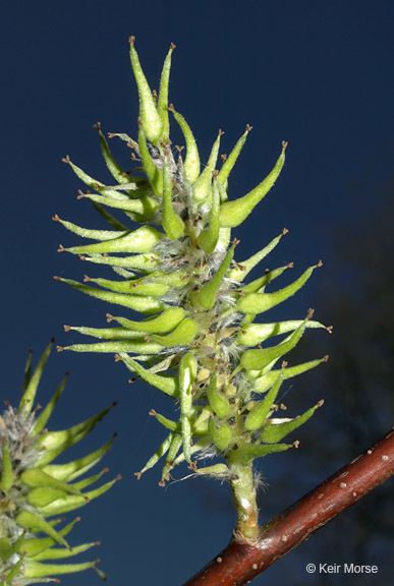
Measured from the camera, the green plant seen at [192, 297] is 6.8 cm away.
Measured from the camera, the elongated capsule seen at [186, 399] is 6.5 cm away.
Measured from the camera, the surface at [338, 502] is 6.7 cm away.
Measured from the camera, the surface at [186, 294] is 6.8 cm away.
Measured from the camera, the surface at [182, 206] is 6.8 cm away.
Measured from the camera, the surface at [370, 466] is 6.8 cm away.
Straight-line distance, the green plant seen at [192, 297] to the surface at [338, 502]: 1.8 cm.
